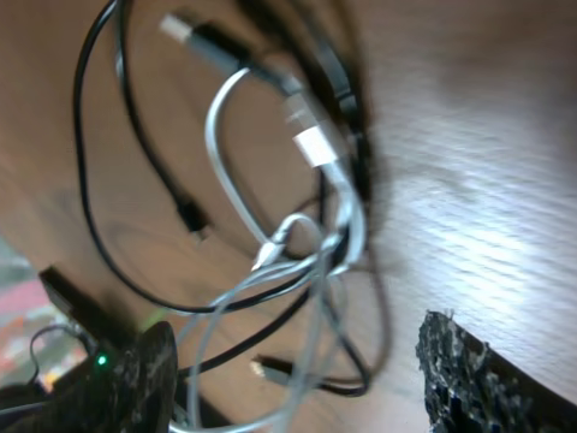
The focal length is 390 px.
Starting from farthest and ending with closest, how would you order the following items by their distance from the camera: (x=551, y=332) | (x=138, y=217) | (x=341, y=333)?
(x=138, y=217) → (x=341, y=333) → (x=551, y=332)

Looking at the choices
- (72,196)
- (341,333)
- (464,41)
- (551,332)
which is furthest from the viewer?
(72,196)

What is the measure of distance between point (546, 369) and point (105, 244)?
1.166ft

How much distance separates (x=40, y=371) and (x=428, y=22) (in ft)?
4.205

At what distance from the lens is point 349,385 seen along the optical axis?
0.220 metres

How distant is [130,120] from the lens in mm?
238

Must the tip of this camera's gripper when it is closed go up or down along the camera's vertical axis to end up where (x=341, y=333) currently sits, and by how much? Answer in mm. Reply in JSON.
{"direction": "down", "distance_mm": 26}

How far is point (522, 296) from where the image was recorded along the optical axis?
131 millimetres

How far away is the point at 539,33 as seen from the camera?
0.097 m

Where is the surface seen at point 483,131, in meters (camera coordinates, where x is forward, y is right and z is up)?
(0.115, 0.058, 0.025)

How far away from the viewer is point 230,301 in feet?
0.859

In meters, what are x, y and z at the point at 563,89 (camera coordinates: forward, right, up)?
(0.099, 0.070, 0.033)

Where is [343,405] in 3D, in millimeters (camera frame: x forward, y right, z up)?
(233, 33, -113)

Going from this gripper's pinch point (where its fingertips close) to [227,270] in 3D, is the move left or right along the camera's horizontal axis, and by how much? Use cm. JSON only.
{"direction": "left", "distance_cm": 3.8}

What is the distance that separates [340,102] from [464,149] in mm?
46

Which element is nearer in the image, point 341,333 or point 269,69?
point 269,69

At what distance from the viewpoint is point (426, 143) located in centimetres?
12.8

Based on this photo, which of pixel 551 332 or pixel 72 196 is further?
pixel 72 196

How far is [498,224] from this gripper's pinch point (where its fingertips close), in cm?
8.1

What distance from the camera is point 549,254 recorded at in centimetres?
11.9

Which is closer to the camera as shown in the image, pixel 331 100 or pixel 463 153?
pixel 463 153

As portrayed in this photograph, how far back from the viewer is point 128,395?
2.86 inches

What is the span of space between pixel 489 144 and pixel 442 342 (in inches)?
2.49

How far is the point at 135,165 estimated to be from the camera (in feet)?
0.861

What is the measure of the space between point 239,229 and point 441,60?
13.7cm

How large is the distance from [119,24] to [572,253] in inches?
8.82

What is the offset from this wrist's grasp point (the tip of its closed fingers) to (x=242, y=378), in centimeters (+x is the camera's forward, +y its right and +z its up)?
(21.4, -3.6, -9.4)
